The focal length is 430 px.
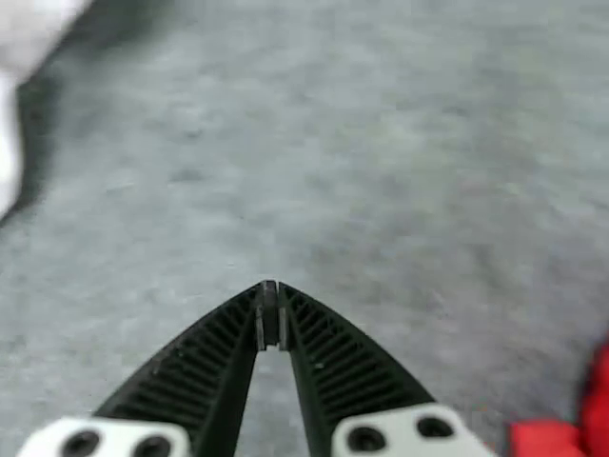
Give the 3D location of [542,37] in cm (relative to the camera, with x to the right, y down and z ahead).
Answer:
(9.5, -7.1, 16.5)

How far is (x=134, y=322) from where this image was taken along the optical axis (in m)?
0.159

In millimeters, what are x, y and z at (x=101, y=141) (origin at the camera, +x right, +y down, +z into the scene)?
(-66, -28, 149)

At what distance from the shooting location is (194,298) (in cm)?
16.0

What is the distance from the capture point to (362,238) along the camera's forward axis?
0.541 feet

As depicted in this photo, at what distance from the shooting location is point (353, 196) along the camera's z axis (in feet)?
0.533

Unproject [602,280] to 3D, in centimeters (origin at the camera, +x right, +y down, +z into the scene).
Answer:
(12.7, 2.4, 17.8)

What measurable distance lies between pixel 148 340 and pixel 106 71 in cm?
9.6

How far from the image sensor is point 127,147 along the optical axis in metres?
0.151

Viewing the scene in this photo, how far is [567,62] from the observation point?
0.547 feet

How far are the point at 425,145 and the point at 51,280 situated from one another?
0.144m

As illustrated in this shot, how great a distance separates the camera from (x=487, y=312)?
0.175m

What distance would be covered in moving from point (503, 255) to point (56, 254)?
6.59 inches

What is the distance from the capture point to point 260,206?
0.159 meters

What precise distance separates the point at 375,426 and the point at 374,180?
0.340ft

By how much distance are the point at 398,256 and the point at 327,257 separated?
1.09 inches

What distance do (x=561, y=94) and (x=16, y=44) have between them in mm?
197

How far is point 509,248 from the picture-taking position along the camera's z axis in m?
0.172
